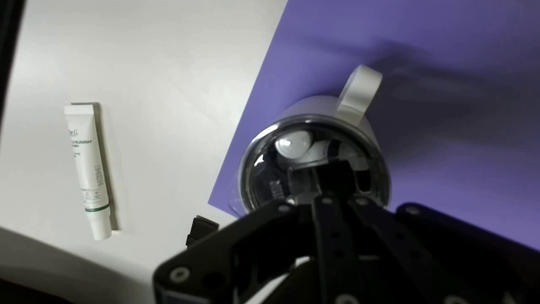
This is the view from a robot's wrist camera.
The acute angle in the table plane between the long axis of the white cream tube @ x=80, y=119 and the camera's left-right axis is 85 deg.
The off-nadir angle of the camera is 21 deg.
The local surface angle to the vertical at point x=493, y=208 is 90 deg.
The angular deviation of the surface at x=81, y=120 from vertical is 71 deg.
